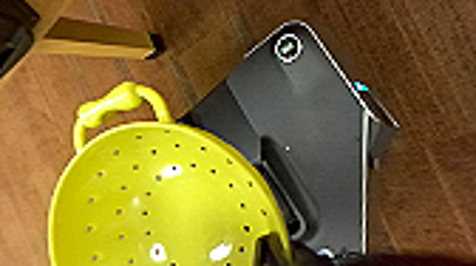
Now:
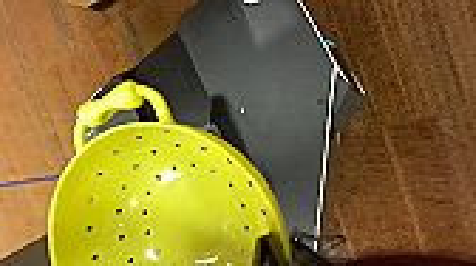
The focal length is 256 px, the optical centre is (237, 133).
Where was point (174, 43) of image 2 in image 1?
[223, 91]
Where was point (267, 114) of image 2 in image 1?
[310, 151]
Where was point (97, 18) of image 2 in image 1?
[152, 64]
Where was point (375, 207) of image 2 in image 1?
[424, 221]
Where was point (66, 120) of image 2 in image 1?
hidden
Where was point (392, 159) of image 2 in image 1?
[437, 174]
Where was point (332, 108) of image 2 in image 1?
[367, 144]
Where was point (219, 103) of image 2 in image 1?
[267, 142]
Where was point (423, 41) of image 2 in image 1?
[456, 63]
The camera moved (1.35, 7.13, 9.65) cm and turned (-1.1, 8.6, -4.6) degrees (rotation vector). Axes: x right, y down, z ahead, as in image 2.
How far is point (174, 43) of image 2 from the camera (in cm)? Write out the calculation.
Match in image 1: (223, 91)
Lens distortion: small
Corrected for the turn = (223, 91) rotated by (1.1, -8.6, 4.6) degrees = (187, 83)
Parallax in y = 83 - 43 = 40 px
Pixels from centre = 83 - 133 = -50 px
Depth = (focal length · move down - pixels from centre · move ahead) / parallax = (256 · 7.13 - (-50) · 9.65) / 40 = (1825.28 - (-482.5)) / 40 = 2307.78 / 40 = 57.7 cm
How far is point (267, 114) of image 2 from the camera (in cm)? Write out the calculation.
Match in image 1: (310, 151)
Lens distortion: small
Corrected for the turn = (310, 151) rotated by (1.1, -8.6, 4.6) degrees = (268, 150)
Parallax in y = 150 - 114 = 36 px
Pixels from centre = 150 - 133 = 17 px
Depth = (focal length · move down - pixels from centre · move ahead) / parallax = (256 · 7.13 - 17 · 9.65) / 36 = (1825.28 - 164.05) / 36 = 1661.23 / 36 = 46.1 cm
